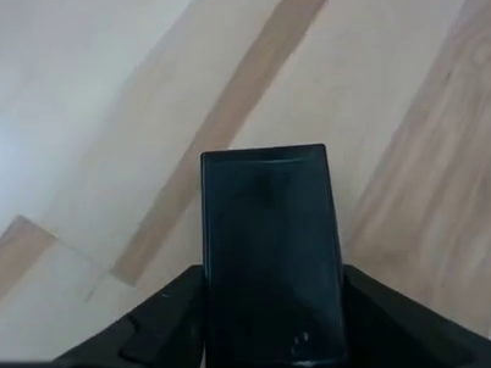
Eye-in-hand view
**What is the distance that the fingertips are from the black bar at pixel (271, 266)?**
roughly 21 millimeters

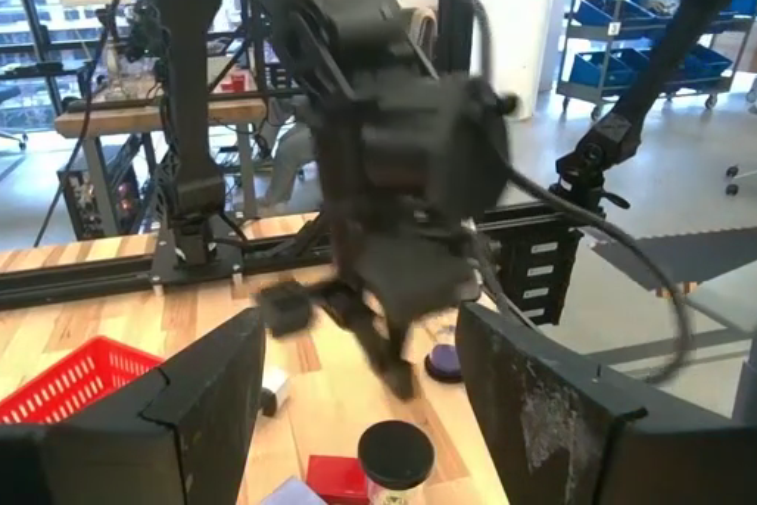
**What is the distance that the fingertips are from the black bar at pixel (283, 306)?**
roughly 220 millimeters

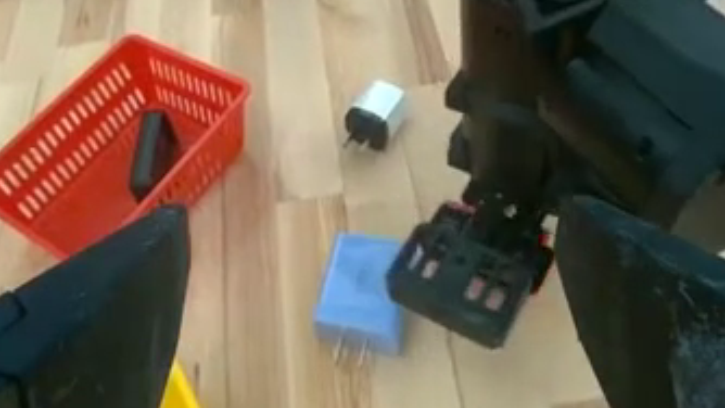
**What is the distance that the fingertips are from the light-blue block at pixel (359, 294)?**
roughly 276 millimeters

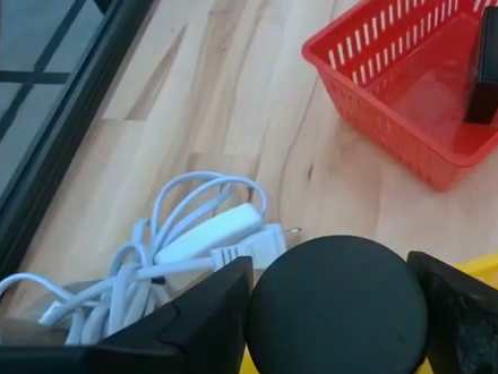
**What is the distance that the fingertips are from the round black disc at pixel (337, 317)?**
roughly 23 millimeters

